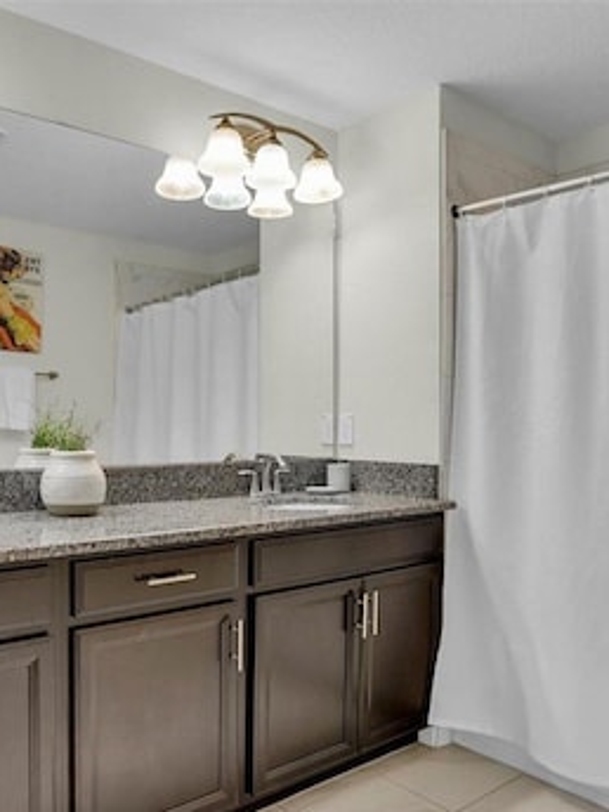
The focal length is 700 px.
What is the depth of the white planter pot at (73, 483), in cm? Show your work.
Opposite edges: (39, 485), (107, 485)
Physical size ≈ 19.1 cm
Size in the image = 107 - 39 = 68 px
Distance from the camera = focal length * physical size / size in the image = 700 * 19.1 / 68 = 196.6 cm
